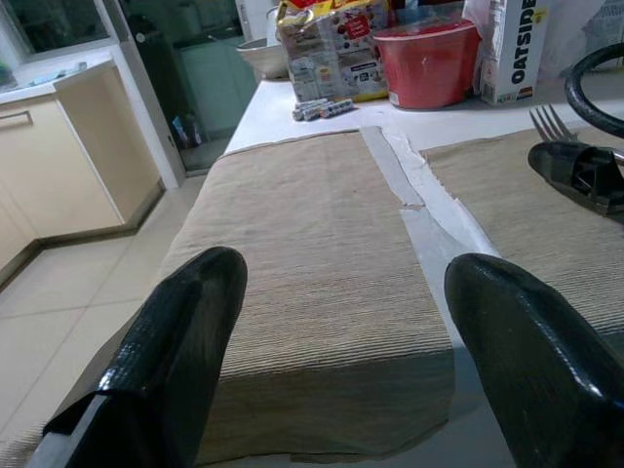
### In terms of distance to the camera, which is greater: pixel x=445, y=129 or pixel x=601, y=263?
Pixel x=445, y=129

### Determine whether pixel x=541, y=312 is located at a distance greater than 3 cm from the camera.
Yes

### Where along the depth axis is pixel x=286, y=128, counting from the camera? No need to be exact.
Roughly 51 cm

### What's the z-distance of pixel x=501, y=42 from the camera? No need to be exact.
Roughly 39 cm

### Find the real distance, not the image one, between pixel x=263, y=297 and pixel x=501, y=42. No need to be exact.
Roughly 36 cm

### Which object has the greater depth, pixel x=374, y=166 or pixel x=263, y=297?
Pixel x=374, y=166

### So how far is pixel x=601, y=263 from pixel x=445, y=129? No need to be exact.
Roughly 24 cm

